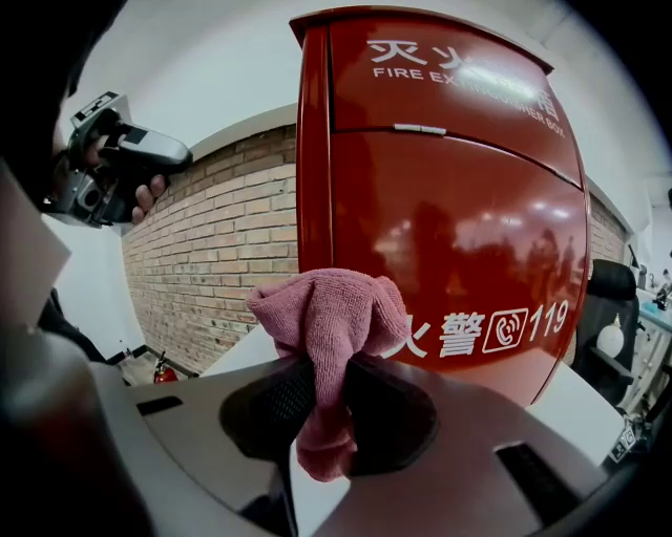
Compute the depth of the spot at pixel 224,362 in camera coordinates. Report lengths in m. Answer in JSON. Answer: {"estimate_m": 0.295}
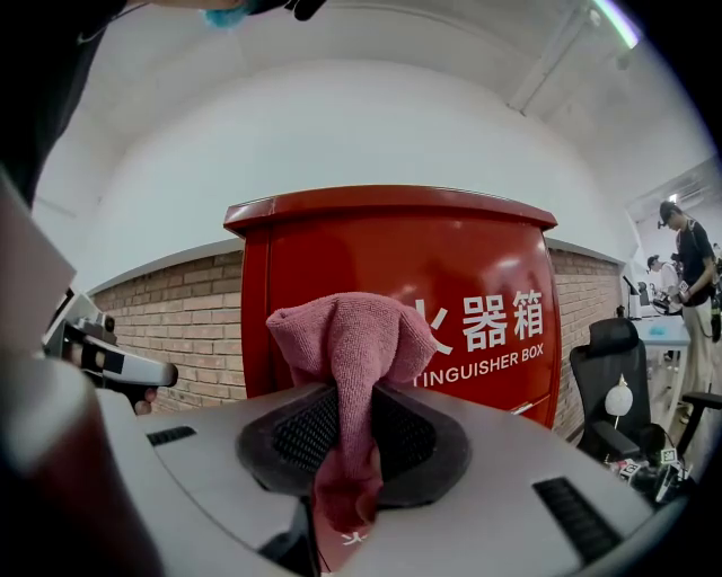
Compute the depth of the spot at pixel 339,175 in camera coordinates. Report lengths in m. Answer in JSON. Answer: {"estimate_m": 0.479}
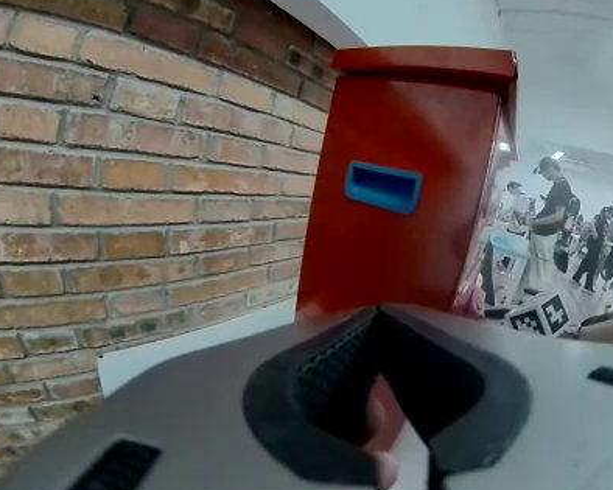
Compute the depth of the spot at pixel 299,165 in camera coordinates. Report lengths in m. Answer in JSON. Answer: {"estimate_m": 0.575}
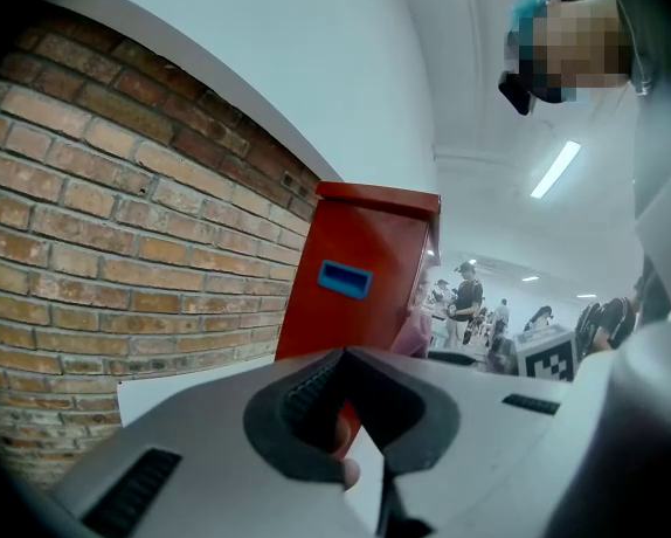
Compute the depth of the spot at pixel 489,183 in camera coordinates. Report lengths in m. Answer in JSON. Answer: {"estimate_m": 1.914}
